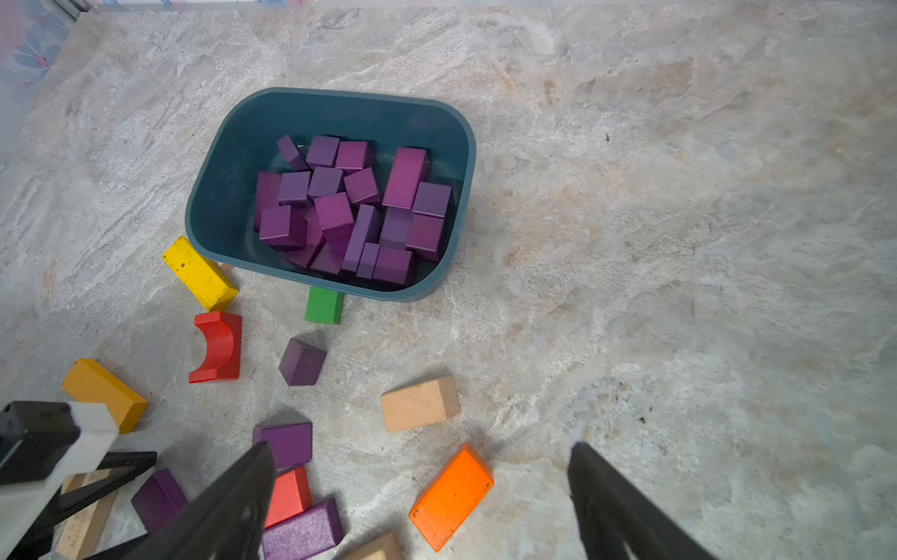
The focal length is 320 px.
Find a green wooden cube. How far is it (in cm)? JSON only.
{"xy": [325, 300], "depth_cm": 29.6}
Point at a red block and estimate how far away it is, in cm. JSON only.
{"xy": [219, 325], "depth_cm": 29.9}
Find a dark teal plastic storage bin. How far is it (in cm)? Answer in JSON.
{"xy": [390, 121], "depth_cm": 28.5}
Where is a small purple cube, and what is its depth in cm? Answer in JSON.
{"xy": [325, 144], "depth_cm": 31.4}
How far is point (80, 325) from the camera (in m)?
0.352
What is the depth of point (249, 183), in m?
0.315
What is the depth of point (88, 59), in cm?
48.4
